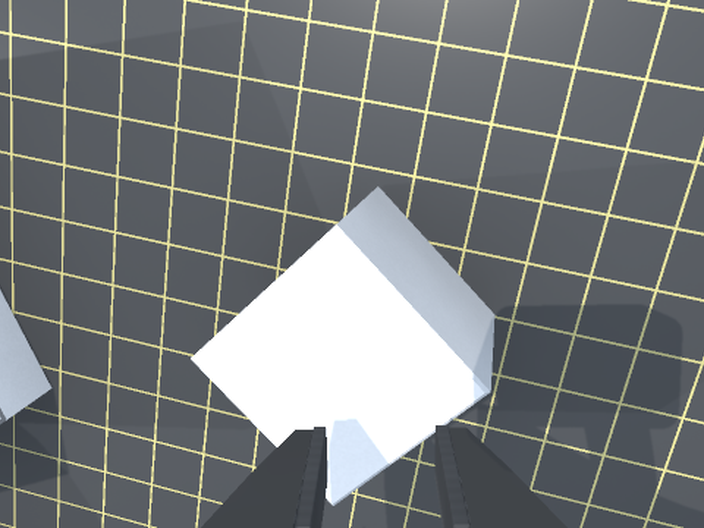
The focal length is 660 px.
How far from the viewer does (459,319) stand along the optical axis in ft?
0.476

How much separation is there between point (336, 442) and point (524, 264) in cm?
6.5

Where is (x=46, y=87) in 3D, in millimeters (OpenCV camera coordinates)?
(-81, -47, 180)

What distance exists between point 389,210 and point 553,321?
0.169 ft

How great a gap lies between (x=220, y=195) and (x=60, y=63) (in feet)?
0.177

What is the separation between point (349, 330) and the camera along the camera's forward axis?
0.131m

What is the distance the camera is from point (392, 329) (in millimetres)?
129

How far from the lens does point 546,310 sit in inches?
6.57

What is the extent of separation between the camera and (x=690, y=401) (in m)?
0.165

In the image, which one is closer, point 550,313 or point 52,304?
point 550,313

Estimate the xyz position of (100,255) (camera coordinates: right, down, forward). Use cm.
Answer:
(-7.1, -0.2, 19.1)

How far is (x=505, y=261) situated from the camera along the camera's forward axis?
166 mm

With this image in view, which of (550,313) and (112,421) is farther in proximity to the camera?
(112,421)

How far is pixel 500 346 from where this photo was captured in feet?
0.565

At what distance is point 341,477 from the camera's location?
0.141m
